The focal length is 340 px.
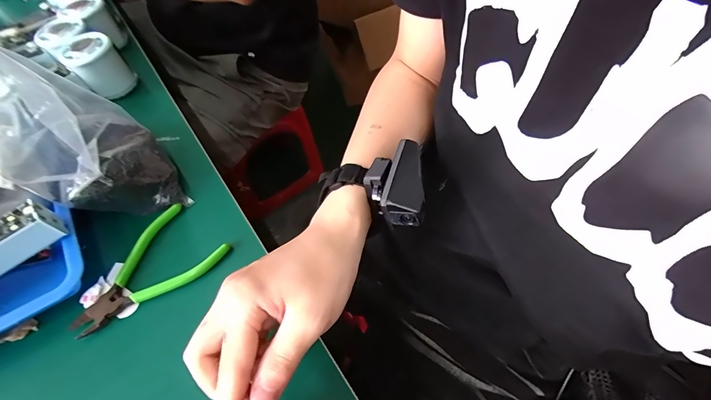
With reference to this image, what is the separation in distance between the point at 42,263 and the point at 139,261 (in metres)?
0.08

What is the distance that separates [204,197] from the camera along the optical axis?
34.7 cm

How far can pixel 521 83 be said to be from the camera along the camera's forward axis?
0.762ft

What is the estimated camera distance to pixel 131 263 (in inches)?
11.52

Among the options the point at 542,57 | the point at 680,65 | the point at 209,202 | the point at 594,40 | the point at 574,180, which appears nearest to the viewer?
the point at 680,65

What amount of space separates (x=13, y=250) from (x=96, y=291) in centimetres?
6.4

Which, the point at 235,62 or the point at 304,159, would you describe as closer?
the point at 235,62

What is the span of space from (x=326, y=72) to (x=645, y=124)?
119.4 centimetres

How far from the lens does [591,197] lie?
23.3cm

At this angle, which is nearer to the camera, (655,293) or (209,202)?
(655,293)

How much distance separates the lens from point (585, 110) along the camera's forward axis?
8.29 inches

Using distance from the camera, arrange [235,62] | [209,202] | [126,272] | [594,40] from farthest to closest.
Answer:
[235,62] → [209,202] → [126,272] → [594,40]

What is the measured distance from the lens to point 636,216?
212 mm

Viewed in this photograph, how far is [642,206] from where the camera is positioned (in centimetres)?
20.6

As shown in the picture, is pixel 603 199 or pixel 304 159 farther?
pixel 304 159

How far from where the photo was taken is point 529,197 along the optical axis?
269 millimetres

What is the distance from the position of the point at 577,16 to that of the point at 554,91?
0.151 ft

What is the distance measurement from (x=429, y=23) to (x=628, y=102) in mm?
164

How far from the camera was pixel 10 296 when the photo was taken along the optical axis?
280 mm

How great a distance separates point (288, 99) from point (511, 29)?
60.5cm

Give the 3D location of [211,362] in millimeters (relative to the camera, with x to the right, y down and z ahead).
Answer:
(-88, 99, 206)

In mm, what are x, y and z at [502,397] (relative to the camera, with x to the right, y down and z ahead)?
(126, 169, 290)

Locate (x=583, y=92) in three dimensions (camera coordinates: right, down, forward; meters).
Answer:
(0.138, -0.065, 0.204)
